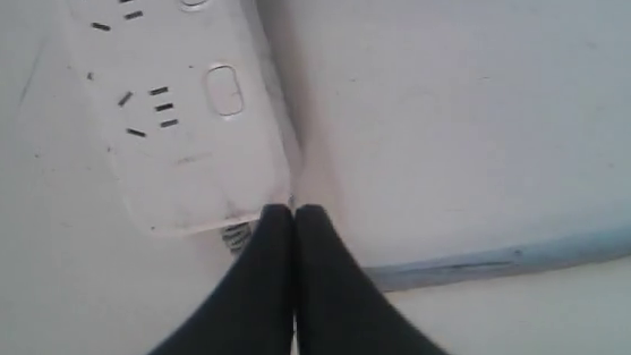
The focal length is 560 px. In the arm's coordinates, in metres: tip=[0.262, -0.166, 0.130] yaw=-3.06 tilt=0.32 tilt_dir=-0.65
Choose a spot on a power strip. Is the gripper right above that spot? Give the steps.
Power strip: pixel (152, 43)
Spot straight below the gripper: (355, 135)
Gap right in the picture ≈ -0.074 m
Gap up in the picture ≈ 0.038 m
Picture right, in the arm's axes = (cos(yaw), sin(yaw)) = (cos(-3.06), sin(-3.06)) = (-0.997, -0.082)
Picture up, in the arm's axes = (-sin(yaw), cos(yaw)) = (0.082, -0.997)
Move = gap right × picture right + gap up × picture up = -0.074 × (-0.997, -0.082) + 0.038 × (0.082, -0.997) = (0.077, -0.032) m
New position = tip + move = (0.262, -0.166) + (0.077, -0.032) = (0.339, -0.198) m
Distance to move = √(0.077² + (-0.032)²) = 0.083 m
Lined up (within 0.02 m)? 0.083 ≥ 0.02, so no
